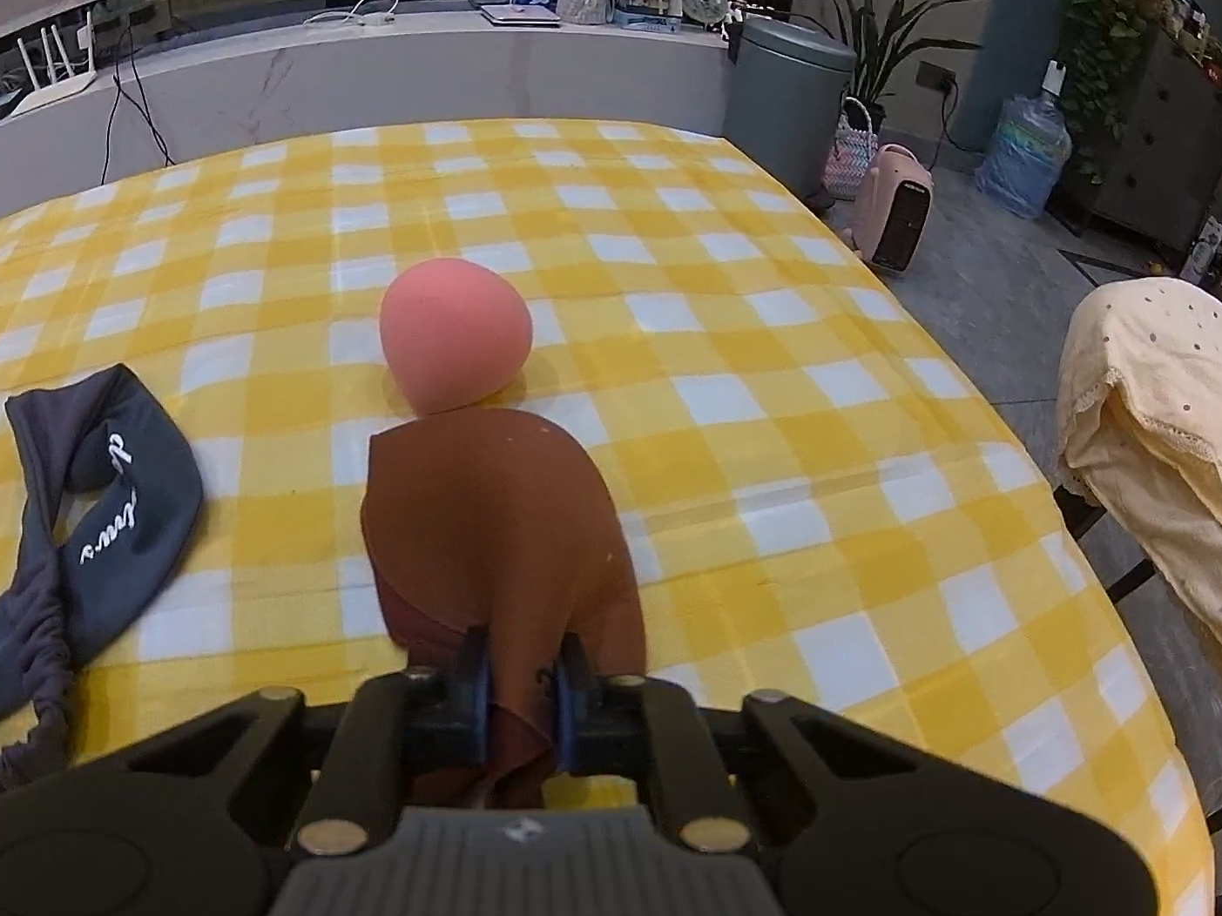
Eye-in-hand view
Could you tell me the width of the small pink ball?
=> 46mm.
How far does the small pink ball lie from the point of view of this shot?
=> 188mm.
